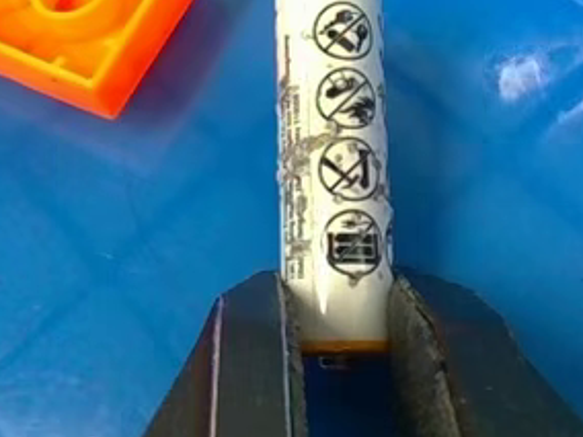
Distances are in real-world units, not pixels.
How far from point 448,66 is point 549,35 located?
1.5 centimetres

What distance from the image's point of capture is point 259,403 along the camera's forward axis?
0.070 metres

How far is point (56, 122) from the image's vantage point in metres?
0.126

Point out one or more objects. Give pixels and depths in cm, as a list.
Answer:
- battery (329,156): 9.9 cm

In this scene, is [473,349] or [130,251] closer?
[473,349]

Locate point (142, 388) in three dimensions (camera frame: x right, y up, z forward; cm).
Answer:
(-2.0, -2.3, 10.8)

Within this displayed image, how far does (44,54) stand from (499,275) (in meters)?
0.073

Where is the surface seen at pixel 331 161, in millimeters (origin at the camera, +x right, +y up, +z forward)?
(5, 7, 99)

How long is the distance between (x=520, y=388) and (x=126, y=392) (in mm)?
56

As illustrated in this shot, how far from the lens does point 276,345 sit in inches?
3.07

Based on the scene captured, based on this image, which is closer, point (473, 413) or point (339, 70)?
point (473, 413)

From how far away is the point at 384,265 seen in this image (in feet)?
0.316

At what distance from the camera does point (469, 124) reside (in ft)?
0.391

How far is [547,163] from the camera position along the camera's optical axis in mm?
116

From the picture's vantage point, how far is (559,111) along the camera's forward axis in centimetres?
11.9

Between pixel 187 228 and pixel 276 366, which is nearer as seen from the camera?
pixel 276 366

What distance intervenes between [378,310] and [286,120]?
27 millimetres

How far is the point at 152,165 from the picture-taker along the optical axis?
0.397 feet
